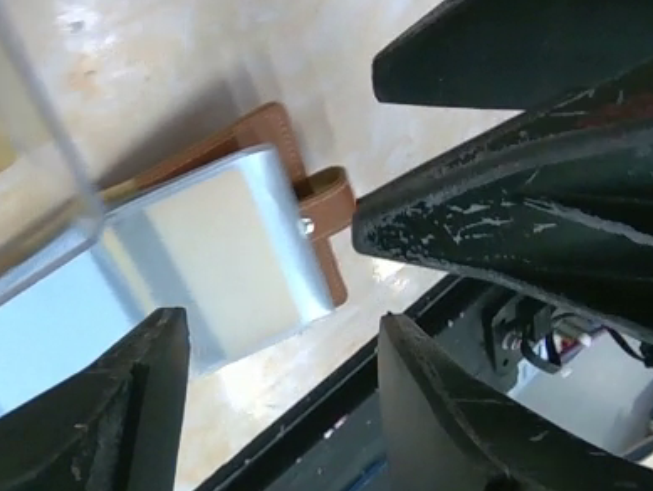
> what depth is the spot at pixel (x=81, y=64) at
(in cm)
21.9 cm
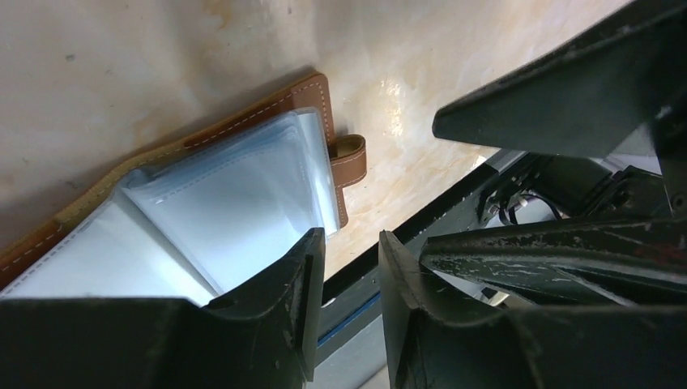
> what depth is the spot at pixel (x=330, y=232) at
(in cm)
18.8 cm
